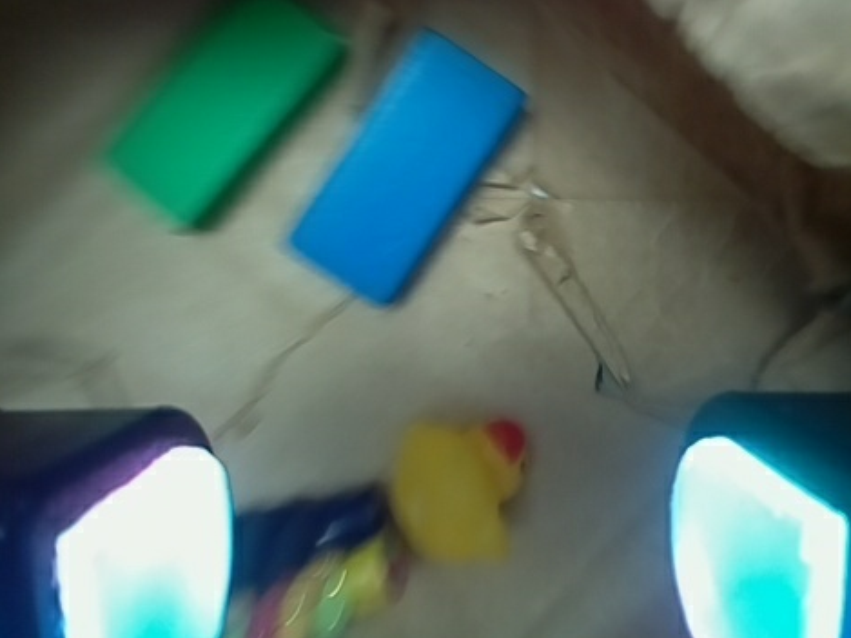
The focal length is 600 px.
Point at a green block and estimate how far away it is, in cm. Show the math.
Location: (225, 100)
Edge pixels: (145, 198), (304, 7)
Apparent size = √((304 − 145)² + (198 − 7)²) = 249 px
Real size ≈ 6.1 cm
Depth = focal length × real size ÷ apparent size = 600 × 6.1 ÷ 249 = 14.7 cm
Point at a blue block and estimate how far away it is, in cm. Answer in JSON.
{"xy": [409, 165], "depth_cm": 13.8}
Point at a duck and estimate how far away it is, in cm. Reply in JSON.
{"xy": [454, 486], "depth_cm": 13.5}
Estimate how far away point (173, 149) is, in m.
0.14
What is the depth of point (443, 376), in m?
0.15
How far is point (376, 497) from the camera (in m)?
0.14
